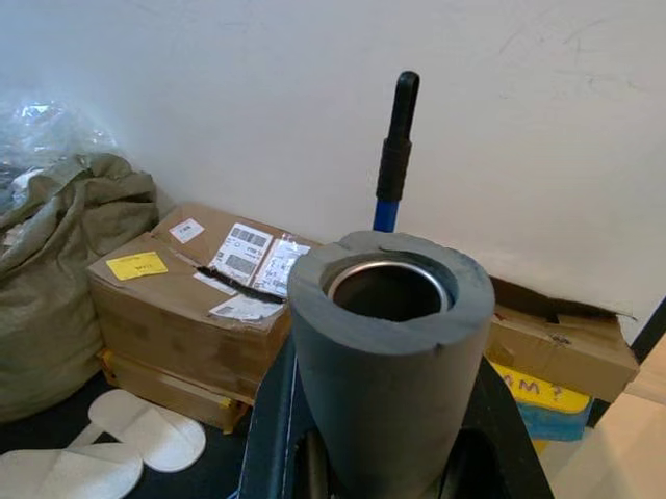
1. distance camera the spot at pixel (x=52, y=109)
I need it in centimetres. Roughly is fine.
Depth: 95 centimetres.
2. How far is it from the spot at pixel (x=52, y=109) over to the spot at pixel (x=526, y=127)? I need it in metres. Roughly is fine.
Roughly 0.99 metres in a straight line.
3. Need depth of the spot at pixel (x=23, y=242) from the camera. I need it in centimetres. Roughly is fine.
The depth is 72 centimetres.
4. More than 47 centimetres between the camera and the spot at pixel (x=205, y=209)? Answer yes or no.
Yes
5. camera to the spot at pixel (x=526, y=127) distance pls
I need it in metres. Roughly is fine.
It's roughly 0.68 metres from the lens.
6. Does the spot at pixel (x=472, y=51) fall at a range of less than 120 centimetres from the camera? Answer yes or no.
Yes
